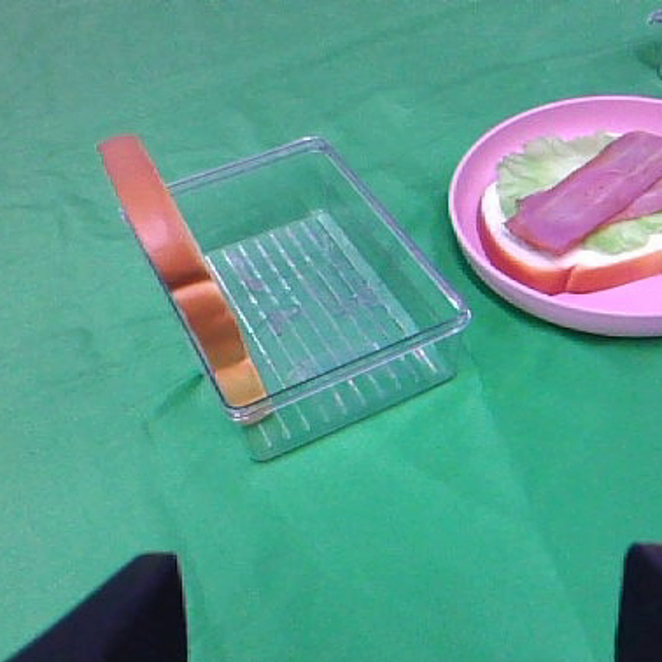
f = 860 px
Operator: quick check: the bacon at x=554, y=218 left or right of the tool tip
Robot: Right
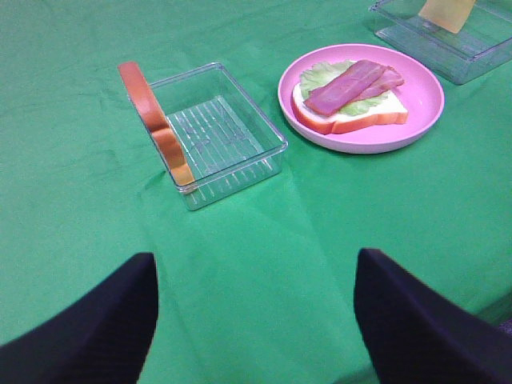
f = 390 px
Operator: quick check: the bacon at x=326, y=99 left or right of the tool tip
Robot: Right
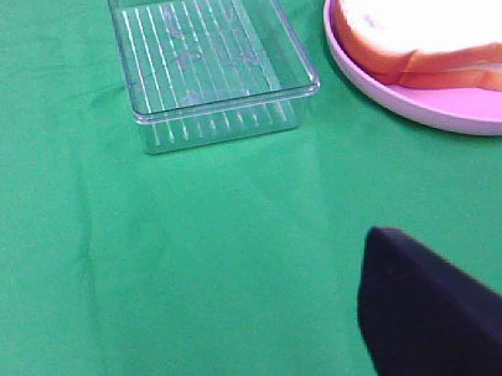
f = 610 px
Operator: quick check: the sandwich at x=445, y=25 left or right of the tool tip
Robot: Right
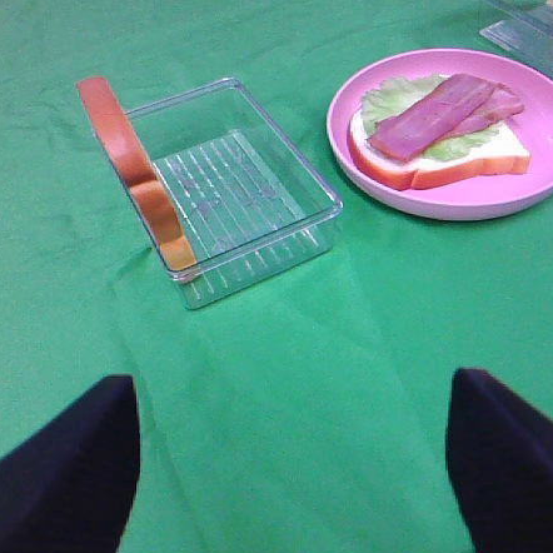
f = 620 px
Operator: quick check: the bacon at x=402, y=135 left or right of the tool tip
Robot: Right
